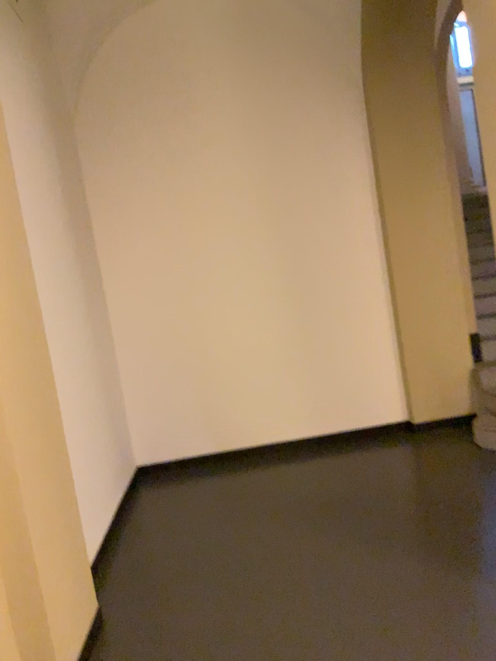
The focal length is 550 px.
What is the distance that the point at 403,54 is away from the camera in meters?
4.27

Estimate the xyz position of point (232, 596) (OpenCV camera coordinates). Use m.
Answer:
(-0.07, 1.31, 2.64)

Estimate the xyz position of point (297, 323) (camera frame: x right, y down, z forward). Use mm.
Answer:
(411, -4, 4523)

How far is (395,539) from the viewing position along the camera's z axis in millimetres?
2934

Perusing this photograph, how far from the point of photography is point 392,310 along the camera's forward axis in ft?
14.8

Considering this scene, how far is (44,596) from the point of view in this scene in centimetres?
194

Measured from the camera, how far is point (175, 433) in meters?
4.55

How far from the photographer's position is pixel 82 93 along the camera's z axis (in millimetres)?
4328

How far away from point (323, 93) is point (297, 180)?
72cm

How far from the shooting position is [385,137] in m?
4.36

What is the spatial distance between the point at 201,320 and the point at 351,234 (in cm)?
140

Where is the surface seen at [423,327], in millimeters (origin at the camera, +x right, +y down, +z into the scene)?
(1417, 37, 4430)

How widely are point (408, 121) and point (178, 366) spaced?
105 inches

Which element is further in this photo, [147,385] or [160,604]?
[147,385]

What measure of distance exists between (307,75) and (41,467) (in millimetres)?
3649

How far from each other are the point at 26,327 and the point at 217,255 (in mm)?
2468

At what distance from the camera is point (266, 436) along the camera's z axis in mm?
4590

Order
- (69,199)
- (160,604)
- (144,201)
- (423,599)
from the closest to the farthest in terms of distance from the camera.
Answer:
(423,599)
(160,604)
(69,199)
(144,201)

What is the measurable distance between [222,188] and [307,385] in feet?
5.71

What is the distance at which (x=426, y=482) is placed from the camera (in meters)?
3.61

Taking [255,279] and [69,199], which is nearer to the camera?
[69,199]

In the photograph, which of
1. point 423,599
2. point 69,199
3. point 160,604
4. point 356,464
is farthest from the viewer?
point 356,464

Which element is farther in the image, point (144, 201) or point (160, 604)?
point (144, 201)
